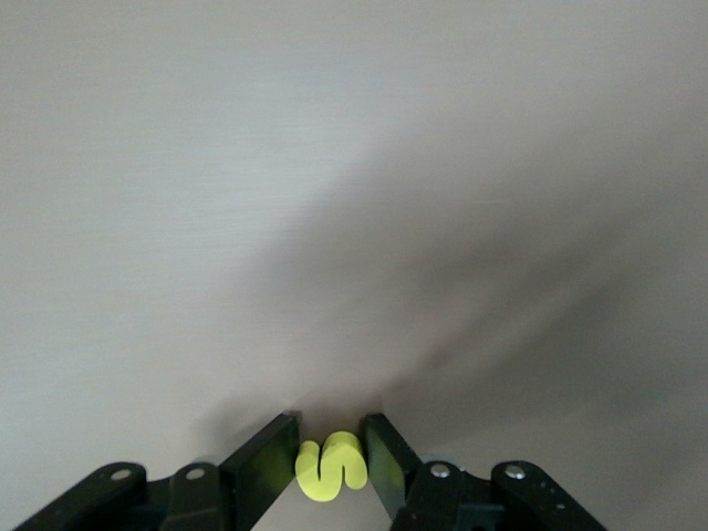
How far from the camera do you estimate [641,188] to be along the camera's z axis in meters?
0.135

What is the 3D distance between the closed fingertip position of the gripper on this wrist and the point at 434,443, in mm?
40

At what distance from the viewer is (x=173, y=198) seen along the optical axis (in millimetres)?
142

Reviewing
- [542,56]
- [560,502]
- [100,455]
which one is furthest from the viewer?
[100,455]

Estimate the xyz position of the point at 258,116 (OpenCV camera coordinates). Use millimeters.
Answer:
(-32, -50, 137)

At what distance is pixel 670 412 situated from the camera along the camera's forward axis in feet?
0.475

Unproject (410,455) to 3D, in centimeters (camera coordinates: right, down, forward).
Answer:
(1.5, 5.3, 12.4)

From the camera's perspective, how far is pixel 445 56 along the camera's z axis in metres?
0.132

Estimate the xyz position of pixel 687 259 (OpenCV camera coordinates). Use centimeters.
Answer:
(10.7, -0.4, 13.7)

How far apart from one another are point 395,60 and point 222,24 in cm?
5.6

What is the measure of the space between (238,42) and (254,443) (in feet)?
0.412

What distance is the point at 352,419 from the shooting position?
0.150 metres

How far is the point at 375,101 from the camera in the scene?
0.443 ft

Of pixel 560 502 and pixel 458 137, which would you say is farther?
pixel 458 137

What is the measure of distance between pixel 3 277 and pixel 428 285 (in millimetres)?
148

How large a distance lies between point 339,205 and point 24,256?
11.1 centimetres

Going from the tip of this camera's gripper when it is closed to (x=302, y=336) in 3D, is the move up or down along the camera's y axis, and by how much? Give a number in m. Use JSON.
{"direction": "up", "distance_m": 0.040}

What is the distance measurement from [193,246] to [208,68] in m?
0.058

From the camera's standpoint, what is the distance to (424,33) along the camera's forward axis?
132mm

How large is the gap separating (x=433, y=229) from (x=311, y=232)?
0.040 m

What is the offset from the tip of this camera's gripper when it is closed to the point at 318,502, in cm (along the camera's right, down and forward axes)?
(-0.4, 2.2, -0.9)

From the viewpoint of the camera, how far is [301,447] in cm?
14.7

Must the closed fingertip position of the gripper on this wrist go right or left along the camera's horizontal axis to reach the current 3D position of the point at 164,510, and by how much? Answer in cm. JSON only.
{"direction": "left", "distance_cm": 3.6}

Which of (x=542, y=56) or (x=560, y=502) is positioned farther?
(x=542, y=56)

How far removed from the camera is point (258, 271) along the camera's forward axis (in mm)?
144

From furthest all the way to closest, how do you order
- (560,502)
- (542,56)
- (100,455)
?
(100,455) → (542,56) → (560,502)
